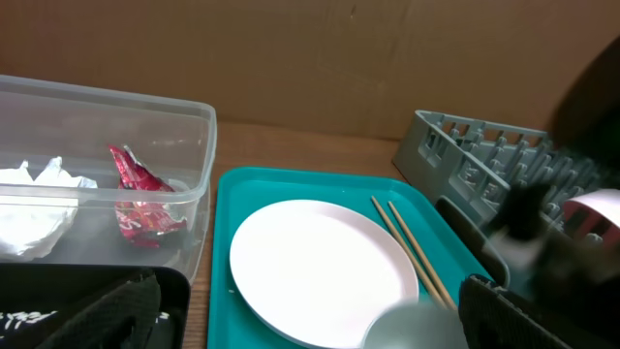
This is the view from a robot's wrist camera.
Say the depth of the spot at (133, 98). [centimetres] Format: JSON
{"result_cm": 34.0}

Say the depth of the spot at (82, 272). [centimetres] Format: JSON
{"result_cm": 22.4}

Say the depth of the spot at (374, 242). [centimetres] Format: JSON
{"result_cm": 36.3}

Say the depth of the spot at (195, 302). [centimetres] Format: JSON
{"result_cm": 26.5}

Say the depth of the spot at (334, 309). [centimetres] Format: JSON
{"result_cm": 28.4}

